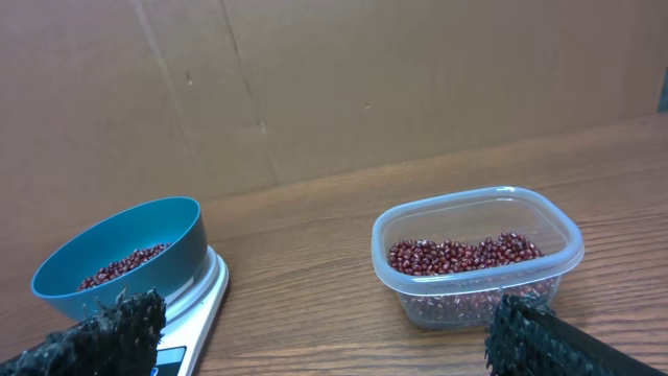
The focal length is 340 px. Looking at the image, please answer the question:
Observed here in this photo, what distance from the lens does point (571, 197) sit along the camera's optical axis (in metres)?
0.410

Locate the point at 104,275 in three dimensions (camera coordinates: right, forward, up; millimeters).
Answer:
(-260, 385, -102)

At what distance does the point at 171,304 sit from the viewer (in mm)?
337

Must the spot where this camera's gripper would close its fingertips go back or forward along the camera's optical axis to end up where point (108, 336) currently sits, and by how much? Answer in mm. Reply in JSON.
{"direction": "back", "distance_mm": 23}

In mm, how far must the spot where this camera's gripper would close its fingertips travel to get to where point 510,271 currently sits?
192

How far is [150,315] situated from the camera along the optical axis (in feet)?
0.291

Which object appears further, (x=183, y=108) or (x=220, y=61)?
(x=183, y=108)

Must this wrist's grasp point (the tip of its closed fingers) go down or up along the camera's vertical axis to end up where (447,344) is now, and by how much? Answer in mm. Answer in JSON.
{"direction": "down", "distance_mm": 95}

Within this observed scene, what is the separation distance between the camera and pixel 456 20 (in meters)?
0.519

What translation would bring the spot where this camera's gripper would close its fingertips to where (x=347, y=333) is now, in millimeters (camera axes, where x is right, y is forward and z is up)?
(15, 216, -101)

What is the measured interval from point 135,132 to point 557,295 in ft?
2.239

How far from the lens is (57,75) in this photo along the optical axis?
58.8 cm

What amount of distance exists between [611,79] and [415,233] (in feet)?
1.540

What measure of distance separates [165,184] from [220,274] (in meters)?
0.352

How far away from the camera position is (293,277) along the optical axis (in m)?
0.401

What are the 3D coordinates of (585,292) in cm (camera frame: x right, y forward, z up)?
(21.9, 28.9, -9.2)

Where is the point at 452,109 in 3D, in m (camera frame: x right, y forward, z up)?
(0.207, 0.577, 0.132)

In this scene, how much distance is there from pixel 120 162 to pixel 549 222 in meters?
0.705

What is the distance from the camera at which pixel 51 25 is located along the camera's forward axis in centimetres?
55.3

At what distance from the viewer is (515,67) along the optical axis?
0.543 meters

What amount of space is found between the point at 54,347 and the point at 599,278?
0.378 meters

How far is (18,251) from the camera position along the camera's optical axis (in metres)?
0.672

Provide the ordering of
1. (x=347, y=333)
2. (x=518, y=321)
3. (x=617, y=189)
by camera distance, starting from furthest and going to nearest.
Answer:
(x=617, y=189) > (x=347, y=333) > (x=518, y=321)

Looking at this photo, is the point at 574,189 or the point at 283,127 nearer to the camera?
the point at 574,189

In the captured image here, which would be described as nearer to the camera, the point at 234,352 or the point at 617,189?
the point at 234,352

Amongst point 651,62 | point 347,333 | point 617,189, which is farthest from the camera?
point 651,62

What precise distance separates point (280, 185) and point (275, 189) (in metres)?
0.016
